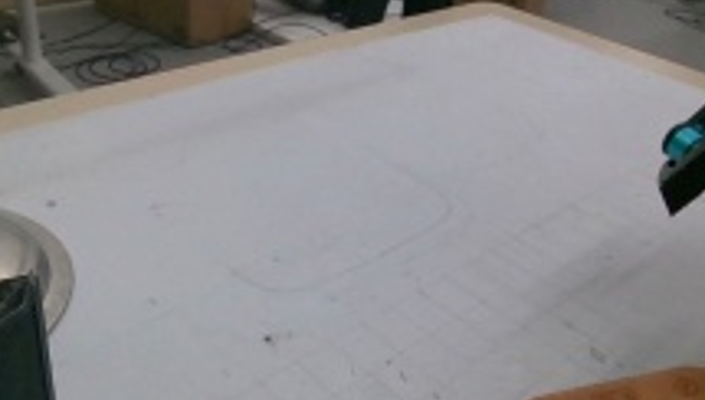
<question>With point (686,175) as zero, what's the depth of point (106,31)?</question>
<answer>2.060 m.</answer>
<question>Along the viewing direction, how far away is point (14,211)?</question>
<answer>0.367 m.</answer>
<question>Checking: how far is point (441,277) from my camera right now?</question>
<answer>0.356 m.</answer>
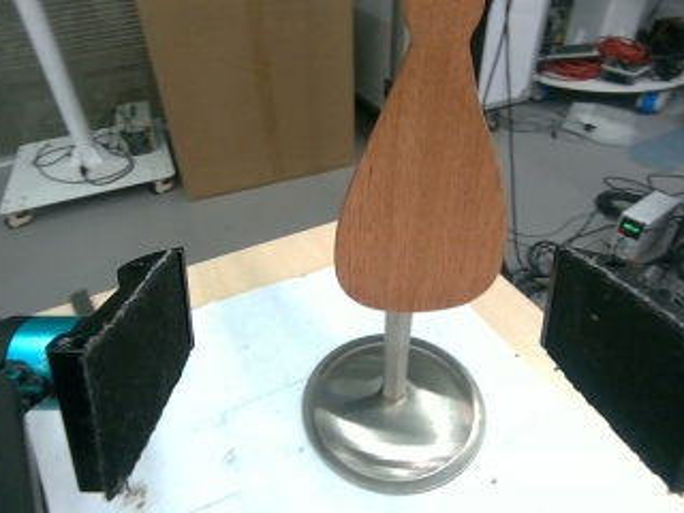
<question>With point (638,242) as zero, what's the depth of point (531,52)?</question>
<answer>0.811 m.</answer>
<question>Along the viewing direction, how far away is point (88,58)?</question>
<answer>2.042 m.</answer>
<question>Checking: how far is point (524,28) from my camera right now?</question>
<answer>2.137 m.</answer>
